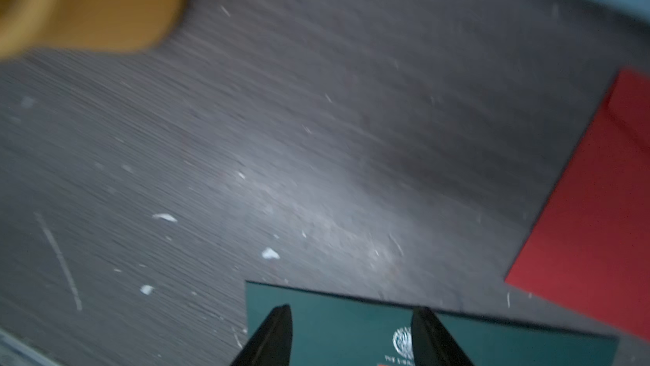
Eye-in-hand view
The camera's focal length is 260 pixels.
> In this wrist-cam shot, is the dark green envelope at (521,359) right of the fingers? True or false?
True.
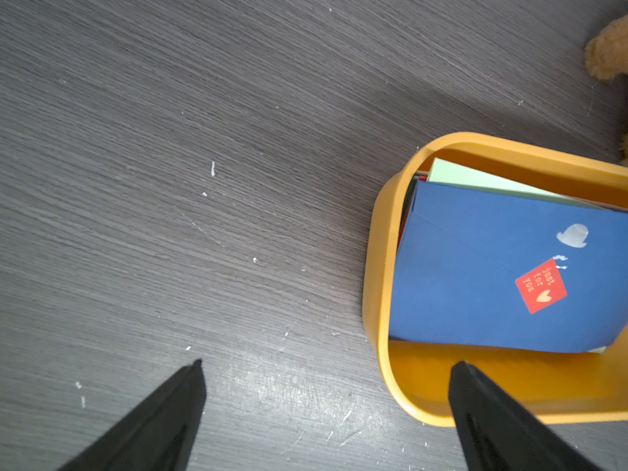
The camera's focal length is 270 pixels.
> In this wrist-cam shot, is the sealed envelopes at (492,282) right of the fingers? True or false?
True.
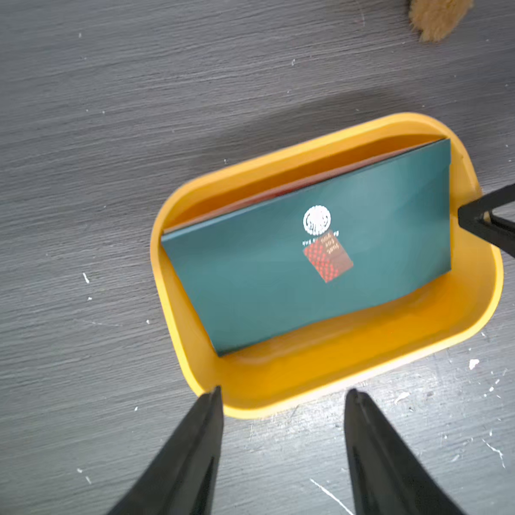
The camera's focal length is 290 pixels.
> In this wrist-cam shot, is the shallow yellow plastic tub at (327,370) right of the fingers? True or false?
True.
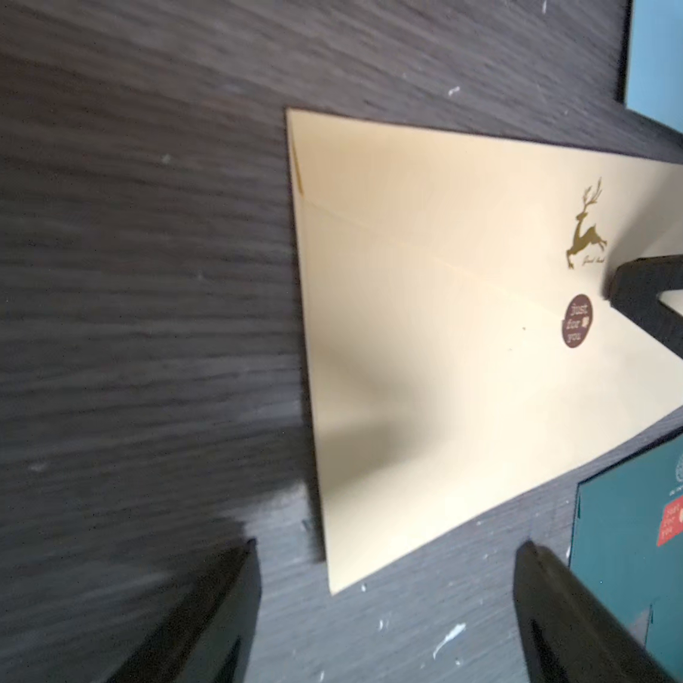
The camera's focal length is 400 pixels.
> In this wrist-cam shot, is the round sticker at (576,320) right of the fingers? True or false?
True.
